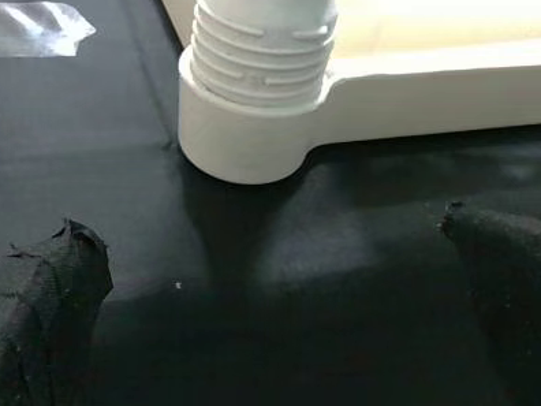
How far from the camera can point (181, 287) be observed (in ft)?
0.64

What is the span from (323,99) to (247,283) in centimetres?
7.9

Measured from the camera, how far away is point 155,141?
24.6 centimetres

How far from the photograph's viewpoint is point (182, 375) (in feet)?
0.63

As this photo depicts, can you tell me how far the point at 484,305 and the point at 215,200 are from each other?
0.14 meters

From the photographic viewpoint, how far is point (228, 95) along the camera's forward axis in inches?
7.74

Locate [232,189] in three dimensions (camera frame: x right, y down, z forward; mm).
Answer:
(-16, -6, 231)

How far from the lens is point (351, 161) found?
25.2 centimetres

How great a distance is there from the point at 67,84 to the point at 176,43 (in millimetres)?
70

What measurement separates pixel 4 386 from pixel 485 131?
0.880ft

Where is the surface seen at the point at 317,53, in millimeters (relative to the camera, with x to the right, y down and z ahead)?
(16, -53, 196)

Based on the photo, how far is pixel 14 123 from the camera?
0.785 ft

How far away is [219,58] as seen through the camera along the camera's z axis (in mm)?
192

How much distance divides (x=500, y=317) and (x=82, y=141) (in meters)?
0.20

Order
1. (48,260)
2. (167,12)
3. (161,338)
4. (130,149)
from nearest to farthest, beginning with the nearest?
(48,260) < (161,338) < (130,149) < (167,12)

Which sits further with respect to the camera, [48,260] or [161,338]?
[161,338]

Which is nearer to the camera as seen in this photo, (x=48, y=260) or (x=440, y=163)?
(x=48, y=260)

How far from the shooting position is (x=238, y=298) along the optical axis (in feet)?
0.65

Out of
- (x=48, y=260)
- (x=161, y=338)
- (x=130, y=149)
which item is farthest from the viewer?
(x=130, y=149)

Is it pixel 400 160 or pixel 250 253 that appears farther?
pixel 400 160

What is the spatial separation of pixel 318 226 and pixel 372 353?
0.05 meters

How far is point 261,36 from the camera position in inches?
7.34

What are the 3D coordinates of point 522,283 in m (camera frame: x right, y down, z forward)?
(0.037, 0.012, 0.083)
